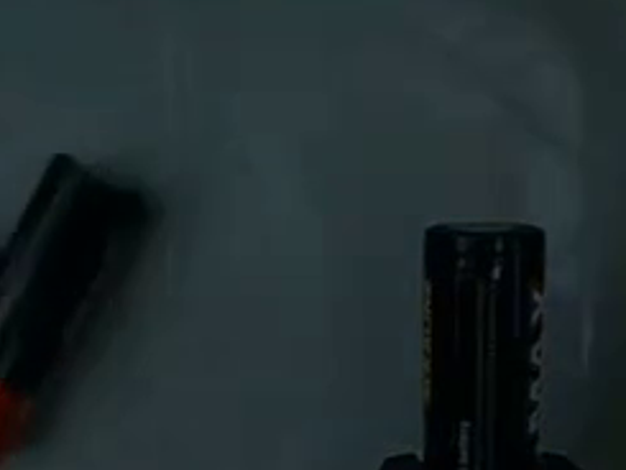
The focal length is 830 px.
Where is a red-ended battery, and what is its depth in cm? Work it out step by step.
Location: (486, 256)
Opposite edges: (425, 427), (537, 427)
Span in the image = 537 − 425 = 112 px
Physical span ≈ 1.3 cm
Depth = focal length × physical span ÷ span in the image = 830 × 1.3 ÷ 112 = 9.6 cm
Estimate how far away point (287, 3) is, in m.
0.120
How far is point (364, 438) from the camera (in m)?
0.132
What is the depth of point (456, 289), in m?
0.094
